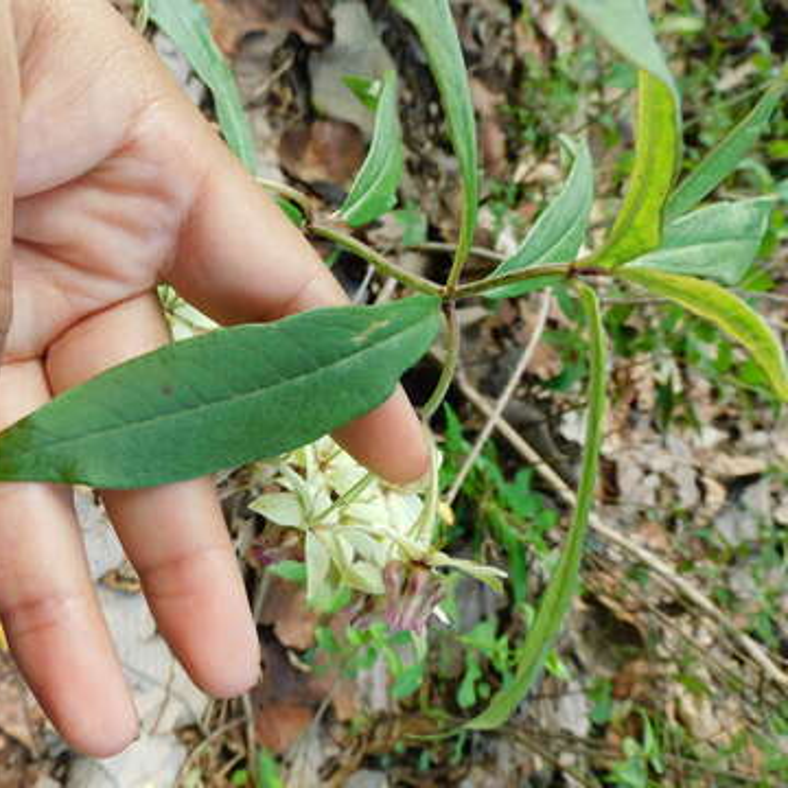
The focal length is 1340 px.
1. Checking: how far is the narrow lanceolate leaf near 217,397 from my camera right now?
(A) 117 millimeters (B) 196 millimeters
(B)
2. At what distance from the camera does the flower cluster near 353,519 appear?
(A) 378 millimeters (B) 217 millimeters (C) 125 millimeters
(B)
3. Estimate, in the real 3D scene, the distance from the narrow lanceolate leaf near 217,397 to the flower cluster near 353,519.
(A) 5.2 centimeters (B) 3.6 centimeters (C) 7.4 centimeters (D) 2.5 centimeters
(B)
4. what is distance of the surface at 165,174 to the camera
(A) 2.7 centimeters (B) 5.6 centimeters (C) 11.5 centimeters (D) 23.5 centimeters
(D)
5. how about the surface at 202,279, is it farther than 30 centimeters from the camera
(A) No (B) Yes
(A)
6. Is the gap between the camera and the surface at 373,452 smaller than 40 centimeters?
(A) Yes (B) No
(A)
